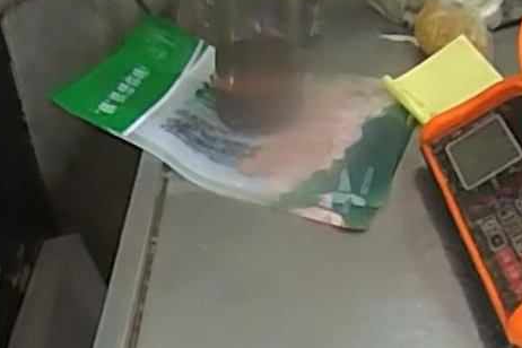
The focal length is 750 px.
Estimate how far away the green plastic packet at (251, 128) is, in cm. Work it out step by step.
Endpoints: (53, 93), (389, 187)
Physical span: about 33.8 cm
Span in pixels = sqrt((389 - 53)^2 + (187 - 93)^2) = 349 px
Distance = focal length * physical span / span in pixels = 750 * 33.8 / 349 = 72.6 cm
